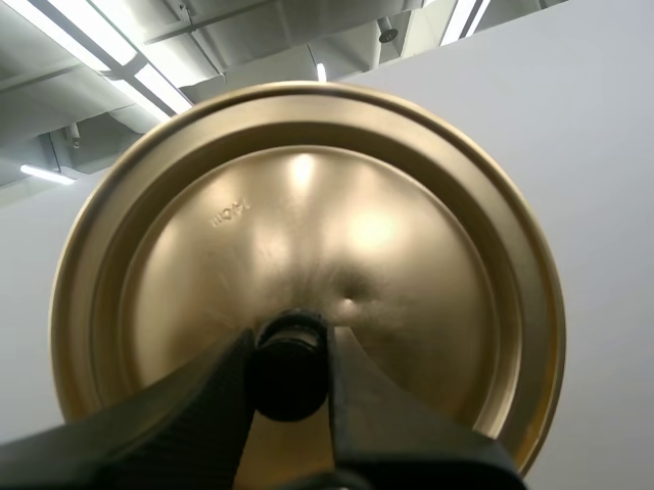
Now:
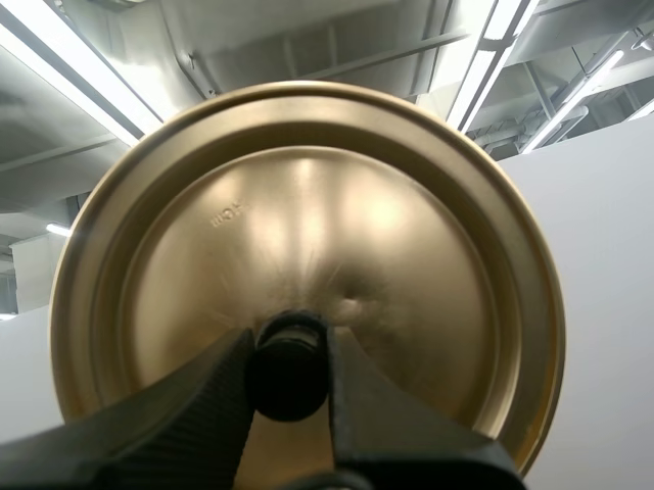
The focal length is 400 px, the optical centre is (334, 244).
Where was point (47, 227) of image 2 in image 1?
[21, 168]
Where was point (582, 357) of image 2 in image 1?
[603, 246]
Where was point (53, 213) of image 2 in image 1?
[26, 153]
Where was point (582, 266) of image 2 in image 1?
[608, 141]
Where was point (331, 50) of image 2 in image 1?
out of view
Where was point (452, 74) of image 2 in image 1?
out of view
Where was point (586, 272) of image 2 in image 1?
[612, 147]
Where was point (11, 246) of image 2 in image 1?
out of view
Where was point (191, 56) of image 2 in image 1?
out of view
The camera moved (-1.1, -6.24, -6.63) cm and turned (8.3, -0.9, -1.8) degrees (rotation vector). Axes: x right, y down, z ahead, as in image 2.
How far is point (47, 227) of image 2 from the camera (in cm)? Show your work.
Same point in image 1: (21, 168)
Lens distortion: small
With the camera's turn undone = (21, 168) rotated by (-8.3, 0.9, 1.8) degrees = (38, 218)
Disparity in x = 38 - 47 = -9 px, too small to triangulate
Depth: about 311.9 cm
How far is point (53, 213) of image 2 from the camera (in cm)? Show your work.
Same point in image 1: (26, 153)
Lens distortion: small
With the camera's turn undone = (26, 153) rotated by (-8.3, 0.9, 1.8) degrees = (45, 204)
Disparity in y = 204 - 213 = -9 px, too small to triangulate
Depth: about 303.3 cm
